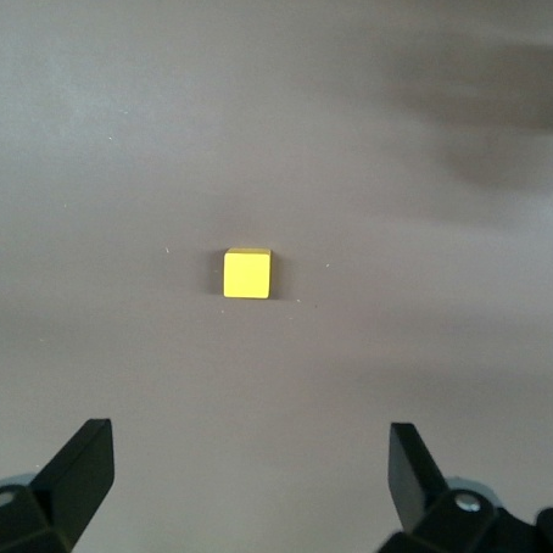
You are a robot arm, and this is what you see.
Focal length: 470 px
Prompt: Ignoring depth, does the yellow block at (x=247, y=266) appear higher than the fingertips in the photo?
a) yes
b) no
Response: a

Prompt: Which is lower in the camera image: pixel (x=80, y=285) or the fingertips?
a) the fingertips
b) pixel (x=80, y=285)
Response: a

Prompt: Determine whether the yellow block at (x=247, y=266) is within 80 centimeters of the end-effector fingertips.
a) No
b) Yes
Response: b

